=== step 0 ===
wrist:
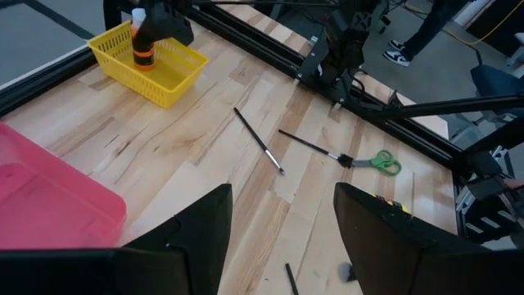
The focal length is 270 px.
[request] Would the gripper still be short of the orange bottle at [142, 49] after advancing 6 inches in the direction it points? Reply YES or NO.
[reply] YES
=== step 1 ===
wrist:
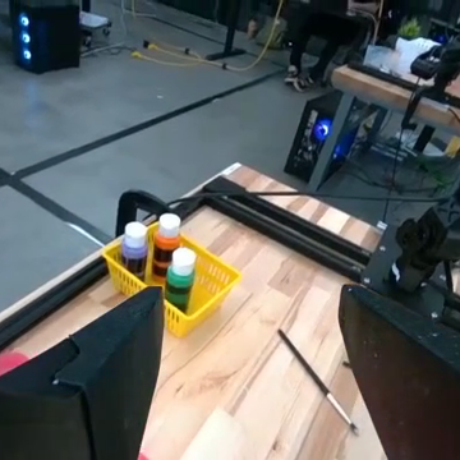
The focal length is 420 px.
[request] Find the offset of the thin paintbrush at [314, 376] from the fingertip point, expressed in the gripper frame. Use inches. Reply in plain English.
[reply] My fingers reach the thin paintbrush at [314, 376] once I move 4 inches right, 11 inches down and 13 inches forward.
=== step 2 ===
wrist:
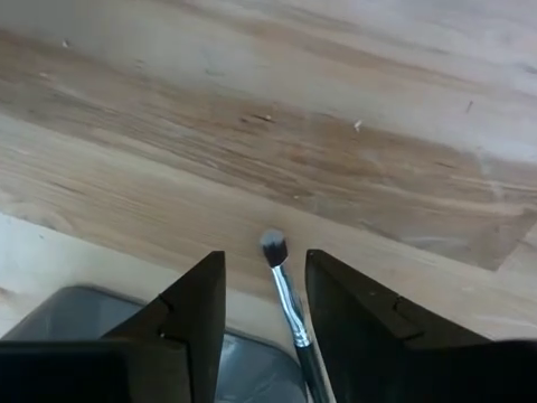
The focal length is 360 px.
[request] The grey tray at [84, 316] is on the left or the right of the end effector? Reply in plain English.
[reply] In this image, the grey tray at [84, 316] sits on the gripper's left.
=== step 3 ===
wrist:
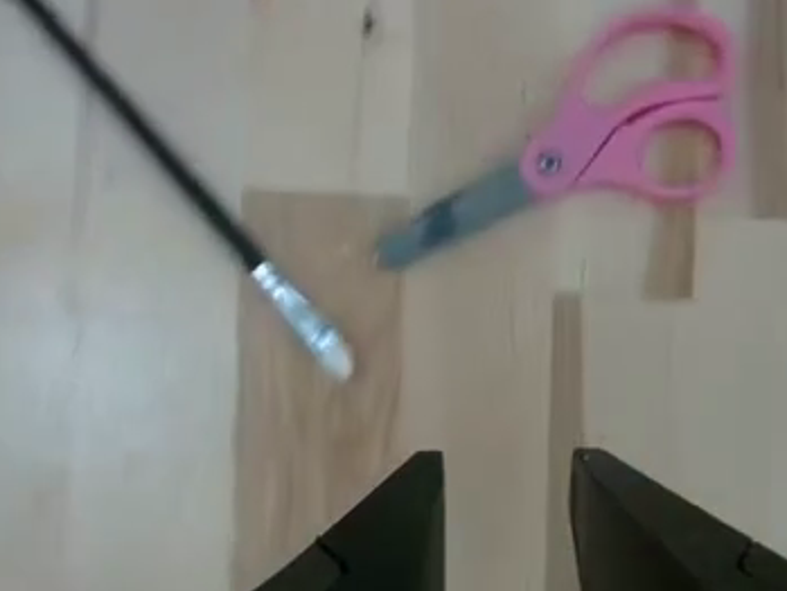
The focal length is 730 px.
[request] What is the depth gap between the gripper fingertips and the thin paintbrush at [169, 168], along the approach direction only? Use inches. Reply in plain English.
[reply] To be level with the thin paintbrush at [169, 168], the gripper must still advance 4 inches.
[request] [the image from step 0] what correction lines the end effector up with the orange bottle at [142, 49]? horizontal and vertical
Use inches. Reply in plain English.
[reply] The in-plane displacement between the gripper axis and the orange bottle at [142, 49] amounts to 8 inches left and 2 inches up.
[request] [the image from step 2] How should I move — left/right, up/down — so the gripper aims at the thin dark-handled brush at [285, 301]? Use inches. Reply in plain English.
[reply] The end effector points straight at the thin dark-handled brush at [285, 301] after shifting 0 inches right and 1 inch down.
